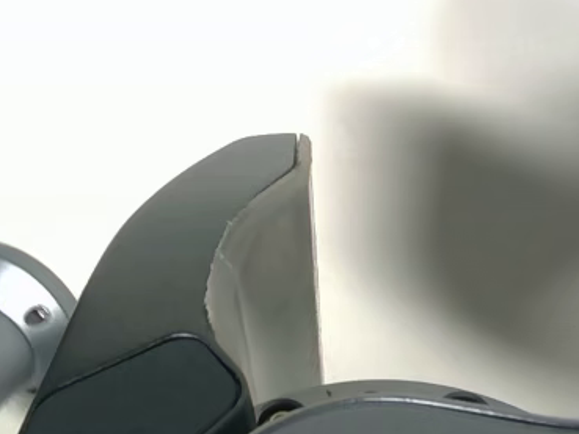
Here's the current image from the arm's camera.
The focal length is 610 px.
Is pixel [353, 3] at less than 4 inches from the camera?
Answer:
no
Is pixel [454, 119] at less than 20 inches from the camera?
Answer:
yes
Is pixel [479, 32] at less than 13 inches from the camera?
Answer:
yes
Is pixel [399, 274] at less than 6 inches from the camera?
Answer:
no
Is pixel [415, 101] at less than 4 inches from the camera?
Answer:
no
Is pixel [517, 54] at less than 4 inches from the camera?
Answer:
no
